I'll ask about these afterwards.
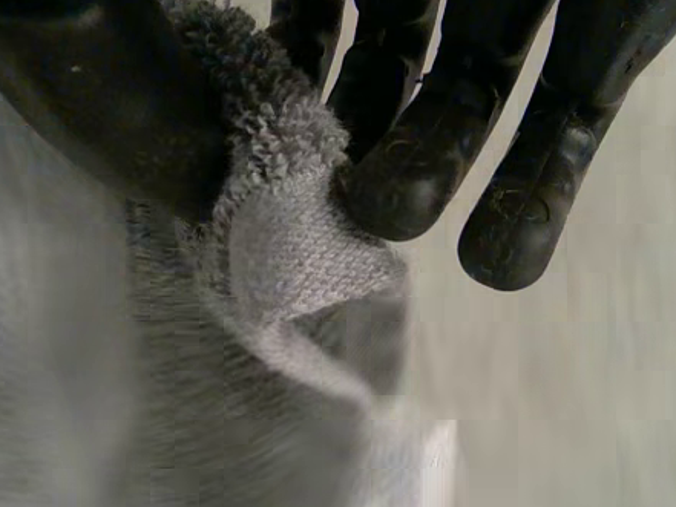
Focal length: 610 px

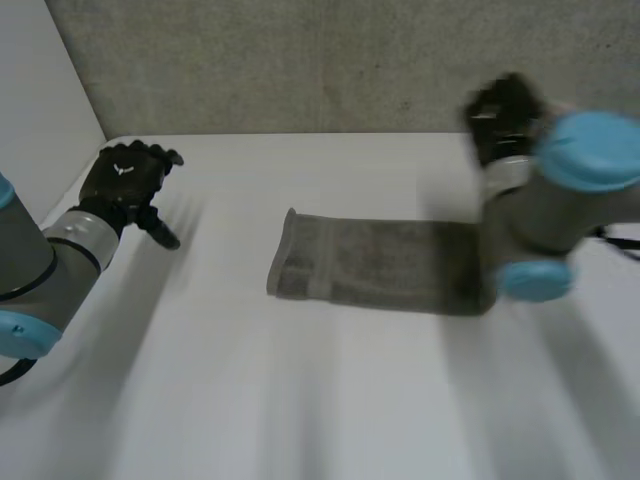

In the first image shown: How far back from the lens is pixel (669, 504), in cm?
57.4
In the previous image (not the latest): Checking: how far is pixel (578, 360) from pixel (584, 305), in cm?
5.2
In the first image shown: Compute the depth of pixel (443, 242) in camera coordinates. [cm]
56.0
